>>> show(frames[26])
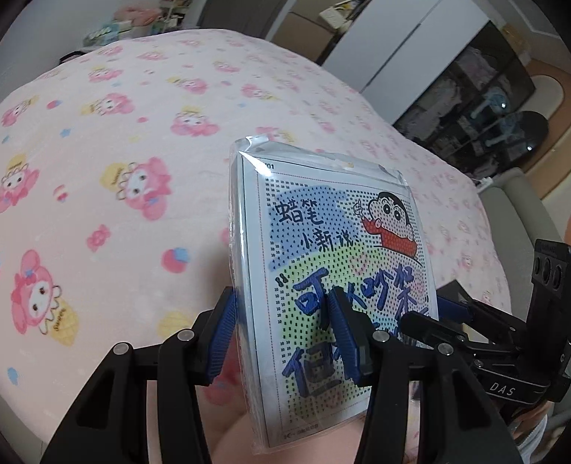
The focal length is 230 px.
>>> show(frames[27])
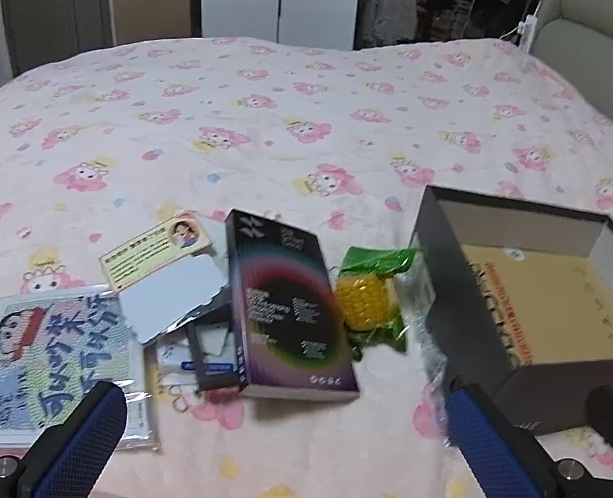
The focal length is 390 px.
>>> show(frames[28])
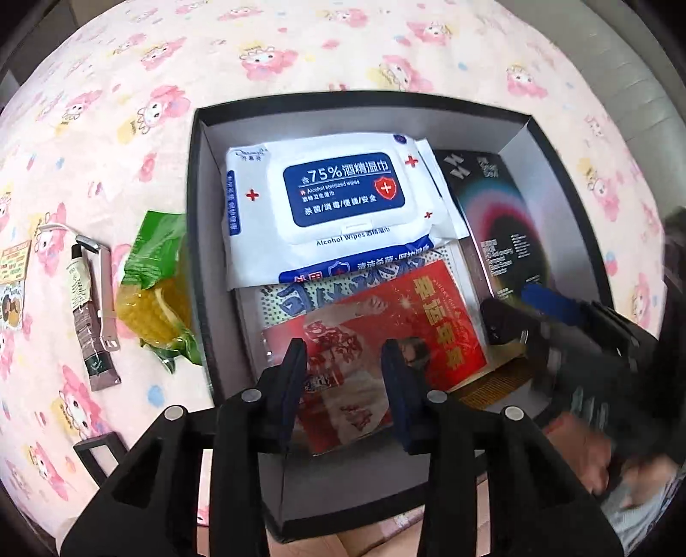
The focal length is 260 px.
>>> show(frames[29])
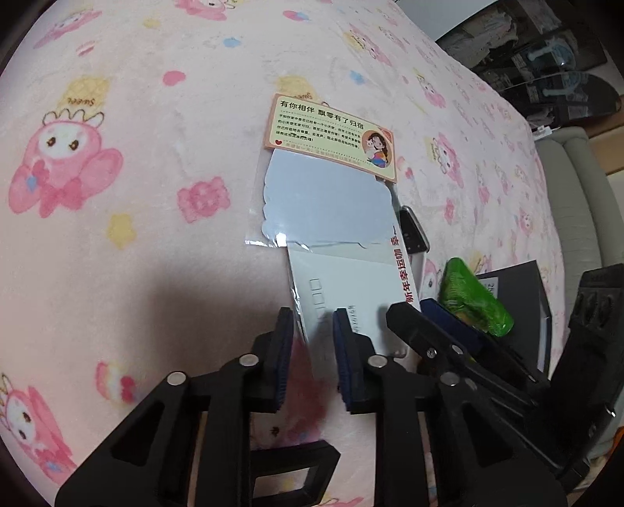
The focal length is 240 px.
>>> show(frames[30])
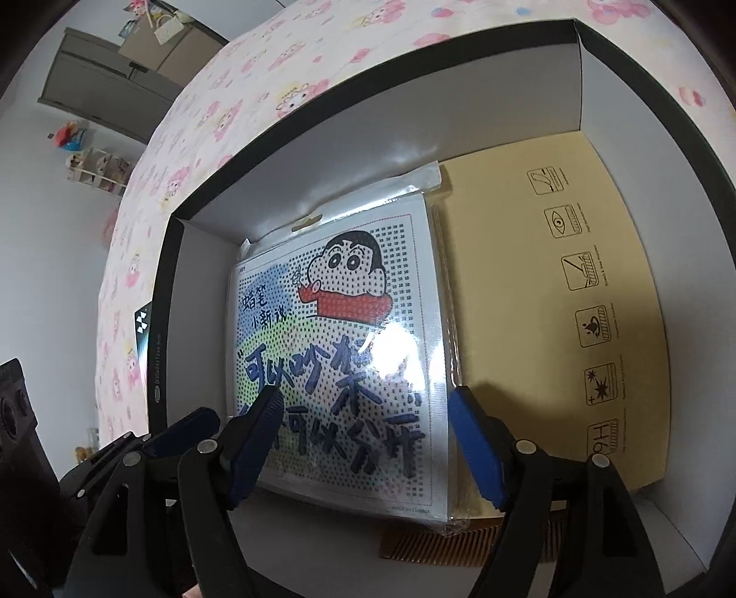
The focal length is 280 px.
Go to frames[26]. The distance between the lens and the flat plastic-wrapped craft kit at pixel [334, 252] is 12.2cm.
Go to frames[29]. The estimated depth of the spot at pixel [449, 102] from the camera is 36.0cm.
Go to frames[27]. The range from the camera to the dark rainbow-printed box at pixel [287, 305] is 33.1cm.
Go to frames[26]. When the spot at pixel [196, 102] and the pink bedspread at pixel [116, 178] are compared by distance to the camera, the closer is the pink bedspread at pixel [116, 178].
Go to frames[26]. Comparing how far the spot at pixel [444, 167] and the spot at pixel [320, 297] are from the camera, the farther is the spot at pixel [444, 167].
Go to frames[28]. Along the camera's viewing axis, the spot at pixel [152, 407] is 16.2cm out.
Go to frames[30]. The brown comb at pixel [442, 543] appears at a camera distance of 11.4cm.
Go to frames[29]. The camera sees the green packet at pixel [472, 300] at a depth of 18.3cm.
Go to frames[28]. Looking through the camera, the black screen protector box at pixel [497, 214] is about 20.7cm away.
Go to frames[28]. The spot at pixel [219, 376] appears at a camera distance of 9.8cm.
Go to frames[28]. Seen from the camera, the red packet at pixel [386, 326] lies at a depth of 16.4cm.
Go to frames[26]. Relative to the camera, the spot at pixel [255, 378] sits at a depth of 8.6cm.
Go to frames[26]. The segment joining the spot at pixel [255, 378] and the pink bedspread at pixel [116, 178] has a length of 25.7cm.
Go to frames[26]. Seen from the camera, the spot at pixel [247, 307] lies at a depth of 9.5cm.
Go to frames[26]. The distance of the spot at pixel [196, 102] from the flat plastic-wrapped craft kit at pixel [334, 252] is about 38.8cm.
